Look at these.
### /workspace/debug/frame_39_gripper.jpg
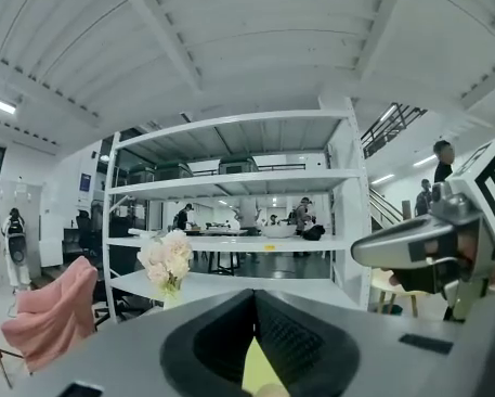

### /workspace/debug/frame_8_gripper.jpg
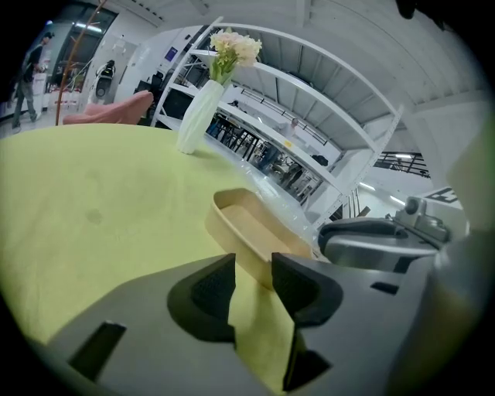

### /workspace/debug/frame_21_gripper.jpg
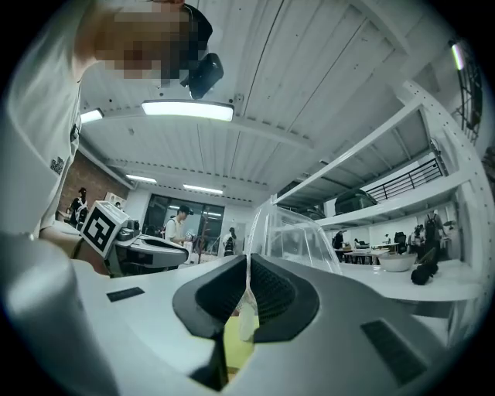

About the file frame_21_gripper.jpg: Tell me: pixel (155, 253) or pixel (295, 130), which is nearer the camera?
pixel (155, 253)

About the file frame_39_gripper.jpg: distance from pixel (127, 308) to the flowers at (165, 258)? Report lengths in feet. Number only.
6.7

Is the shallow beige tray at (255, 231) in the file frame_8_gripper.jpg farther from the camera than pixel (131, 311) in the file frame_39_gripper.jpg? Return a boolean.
False

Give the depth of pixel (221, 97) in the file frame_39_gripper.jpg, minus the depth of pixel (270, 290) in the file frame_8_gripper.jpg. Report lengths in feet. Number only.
5.5

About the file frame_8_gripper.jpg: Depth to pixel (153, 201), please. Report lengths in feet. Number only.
0.4

